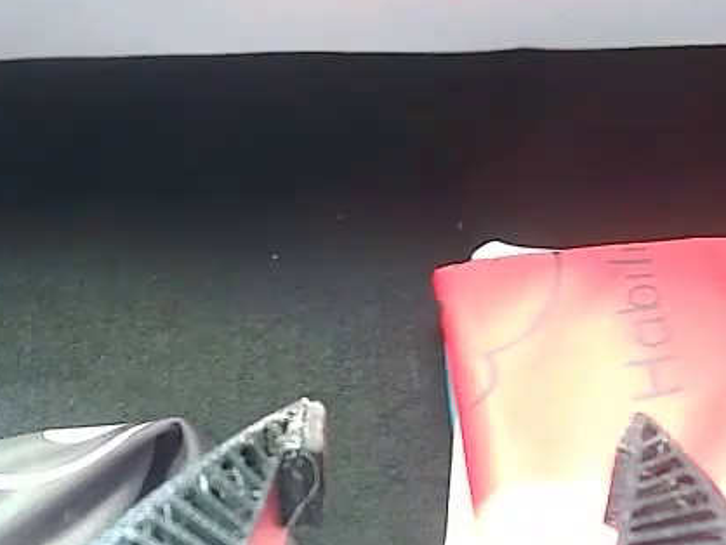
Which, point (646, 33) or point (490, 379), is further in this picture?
point (646, 33)

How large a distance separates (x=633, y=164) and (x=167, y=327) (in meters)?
0.239

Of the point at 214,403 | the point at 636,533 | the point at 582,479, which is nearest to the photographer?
the point at 636,533

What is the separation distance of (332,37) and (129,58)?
112 millimetres

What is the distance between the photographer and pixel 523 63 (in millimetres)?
422

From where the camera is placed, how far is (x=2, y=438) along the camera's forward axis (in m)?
0.347

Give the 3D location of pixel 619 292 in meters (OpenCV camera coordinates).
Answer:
(0.096, 0.008, 0.298)

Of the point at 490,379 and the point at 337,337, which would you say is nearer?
the point at 490,379

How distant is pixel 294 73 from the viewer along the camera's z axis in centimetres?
42.4

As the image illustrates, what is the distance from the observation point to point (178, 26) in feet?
1.364

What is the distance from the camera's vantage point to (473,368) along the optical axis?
287 millimetres

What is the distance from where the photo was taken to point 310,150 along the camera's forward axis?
0.405 metres

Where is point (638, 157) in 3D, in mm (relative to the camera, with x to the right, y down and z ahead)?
(135, -57, 396)

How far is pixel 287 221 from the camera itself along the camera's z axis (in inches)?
15.25

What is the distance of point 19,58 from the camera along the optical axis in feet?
1.426

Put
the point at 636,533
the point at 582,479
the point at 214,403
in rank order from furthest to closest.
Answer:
the point at 214,403, the point at 582,479, the point at 636,533

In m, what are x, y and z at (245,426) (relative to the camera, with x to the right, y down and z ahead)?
(-0.052, 0.068, 0.345)

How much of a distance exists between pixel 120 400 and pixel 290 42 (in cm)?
20.6

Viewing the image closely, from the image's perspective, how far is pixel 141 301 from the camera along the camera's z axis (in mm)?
372

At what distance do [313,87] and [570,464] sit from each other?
0.805 feet

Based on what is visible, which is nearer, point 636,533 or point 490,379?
point 636,533

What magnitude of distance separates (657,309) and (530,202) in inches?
4.34

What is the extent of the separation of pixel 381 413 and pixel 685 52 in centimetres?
24.9
